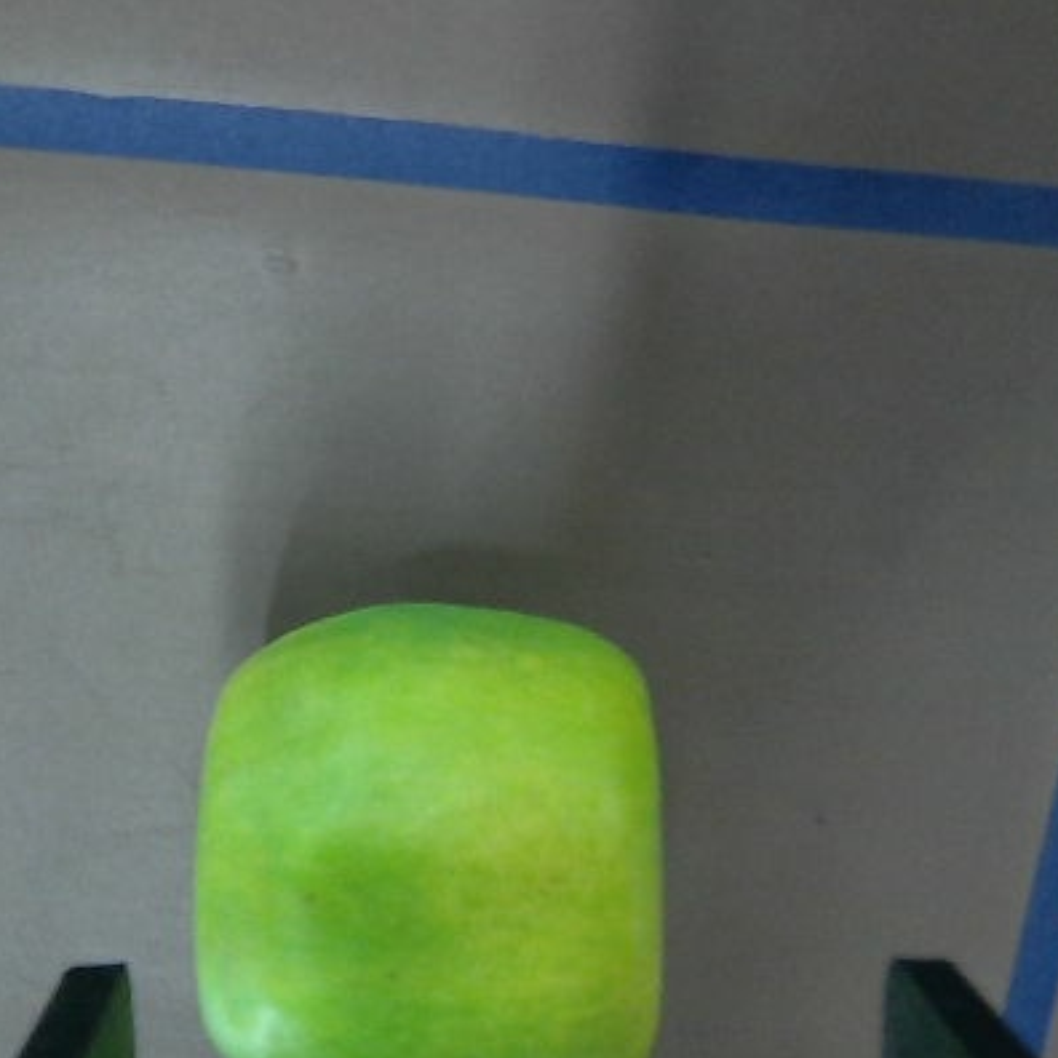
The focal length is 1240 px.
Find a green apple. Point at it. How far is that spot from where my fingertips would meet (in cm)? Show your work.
Where the fingertips would meet: at (514, 977), depth ~ 16.0 cm
Green apple: at (426, 909), depth ~ 16.0 cm
Ahead = object depth - fingertip depth = 16.0 - 16.0 = 0.0 cm
Right of the fingertips ~ -1.1 cm
Down from the fingertips ~ -0.9 cm
Distance = sqrt(ahead**2 + right**2 + down**2) = sqrt(0.0**2 + (-1.1)**2 + (-0.9)**2) = 1.4 cm
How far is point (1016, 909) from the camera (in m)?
0.237
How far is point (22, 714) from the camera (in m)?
0.228
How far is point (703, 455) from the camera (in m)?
0.215
